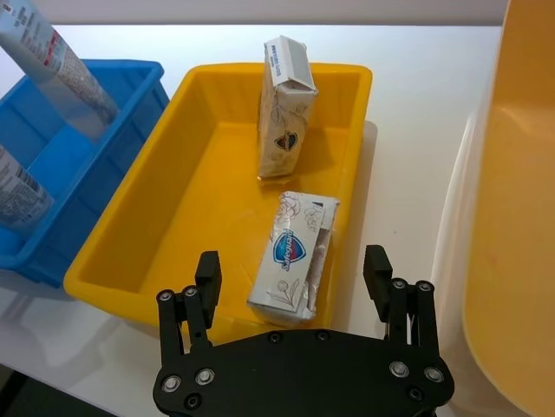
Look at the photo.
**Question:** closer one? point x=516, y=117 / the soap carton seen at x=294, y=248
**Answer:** soap carton seen at x=294, y=248

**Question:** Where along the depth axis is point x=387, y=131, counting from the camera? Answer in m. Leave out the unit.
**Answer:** 0.35

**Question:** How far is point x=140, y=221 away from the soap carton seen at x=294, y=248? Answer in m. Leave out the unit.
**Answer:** 0.18

